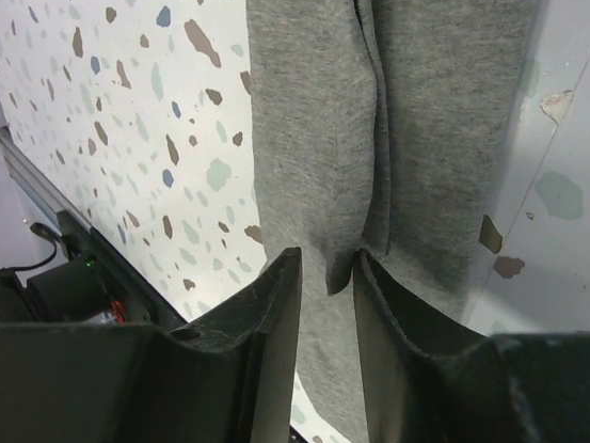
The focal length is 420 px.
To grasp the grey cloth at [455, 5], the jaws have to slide right.
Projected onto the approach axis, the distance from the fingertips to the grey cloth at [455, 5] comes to 35 millimeters.
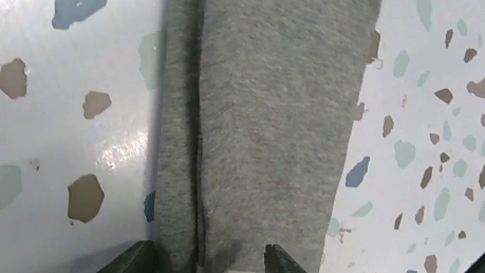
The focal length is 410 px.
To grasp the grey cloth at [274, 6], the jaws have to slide right.
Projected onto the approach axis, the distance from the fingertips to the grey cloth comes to 69 millimeters.
